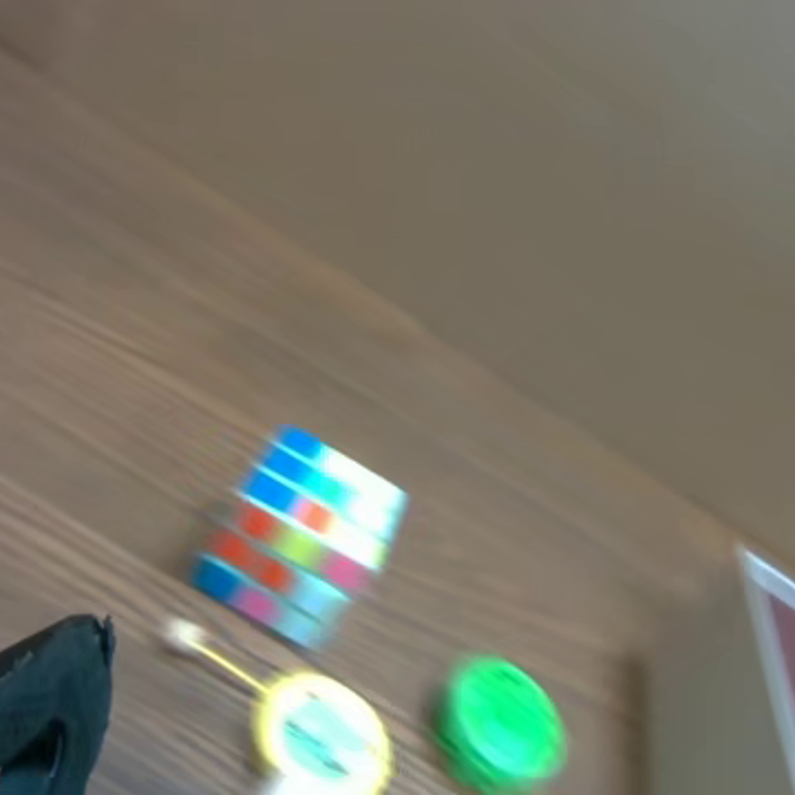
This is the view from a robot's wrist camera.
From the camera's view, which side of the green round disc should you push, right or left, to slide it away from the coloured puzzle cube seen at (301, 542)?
left
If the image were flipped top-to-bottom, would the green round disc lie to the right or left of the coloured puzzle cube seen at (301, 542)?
right
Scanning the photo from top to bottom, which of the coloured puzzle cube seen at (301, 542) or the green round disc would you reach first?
the coloured puzzle cube
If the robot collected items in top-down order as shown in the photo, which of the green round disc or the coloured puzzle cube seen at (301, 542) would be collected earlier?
the coloured puzzle cube
